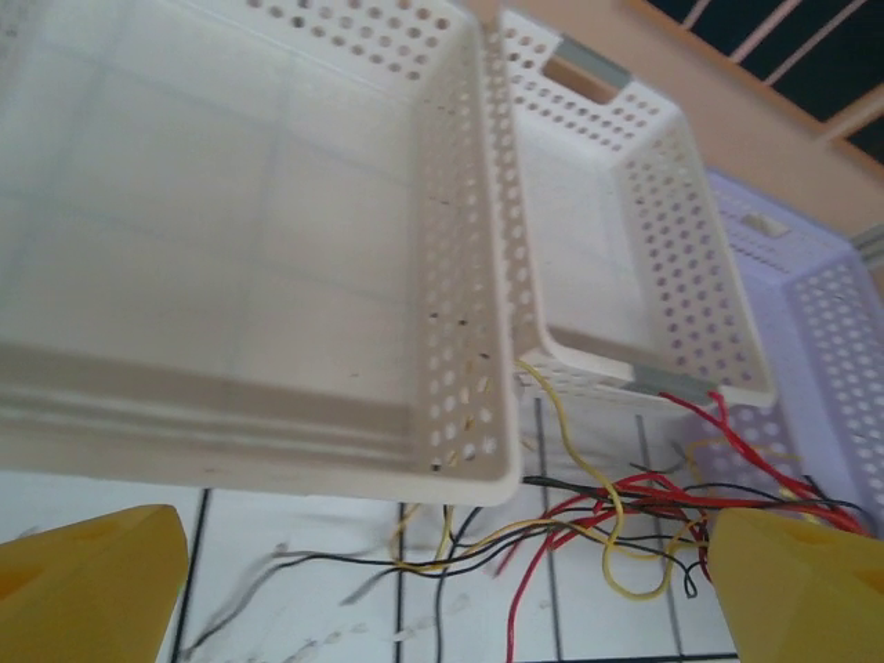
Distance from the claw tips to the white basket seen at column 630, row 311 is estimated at 16 in.
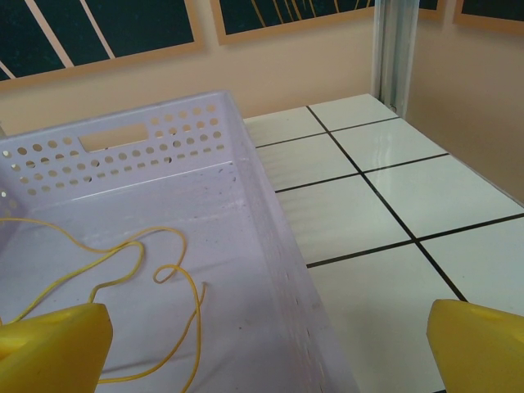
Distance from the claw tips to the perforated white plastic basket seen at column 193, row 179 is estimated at 11 in.
